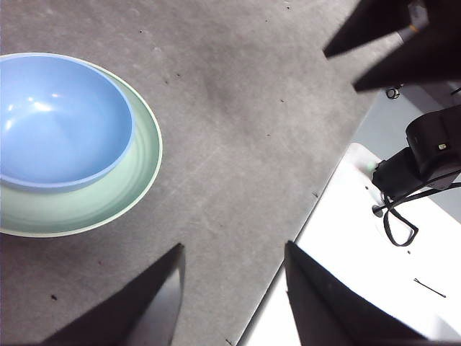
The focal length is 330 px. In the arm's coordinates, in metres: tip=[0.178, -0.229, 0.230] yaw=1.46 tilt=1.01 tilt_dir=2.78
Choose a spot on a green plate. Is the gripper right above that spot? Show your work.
Green plate: at (31, 214)
Where the gripper would land: (151, 337)
Error right in the picture ≈ -0.112 m
Error up in the picture ≈ 0.078 m
Picture right, in the arm's axes = (cos(yaw), sin(yaw)) = (cos(1.46), sin(1.46)) = (0.111, 0.994)
Picture up, in the arm's axes = (-sin(yaw), cos(yaw)) = (-0.994, 0.111)
Move = error right × picture right + error up × picture up = -0.112 × (0.111, 0.994) + 0.078 × (-0.994, 0.111) = (-0.090, -0.103) m
Goal = tip + move = (0.178, -0.229) + (-0.090, -0.103) = (0.088, -0.332) m
Distance to move = √((-0.090)² + (-0.103)²) = 0.137 m
Lined up (within 0.02 m)? 0.137 ≥ 0.02, so no
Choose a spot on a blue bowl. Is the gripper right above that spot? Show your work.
Blue bowl: at (68, 122)
Where the gripper would land: (151, 337)
Error right in the picture ≈ -0.111 m
Error up in the picture ≈ 0.178 m
Picture right, in the arm's axes = (cos(yaw), sin(yaw)) = (cos(1.46), sin(1.46)) = (0.111, 0.994)
Picture up, in the arm's axes = (-sin(yaw), cos(yaw)) = (-0.994, 0.111)
Move = error right × picture right + error up × picture up = -0.111 × (0.111, 0.994) + 0.178 × (-0.994, 0.111) = (-0.189, -0.091) m
Goal = tip + move = (0.178, -0.229) + (-0.189, -0.091) = (-0.011, -0.320) m
Distance to move = √((-0.189)² + (-0.091)²) = 0.210 m
Lined up (within 0.02 m)? 0.210 ≥ 0.02, so no
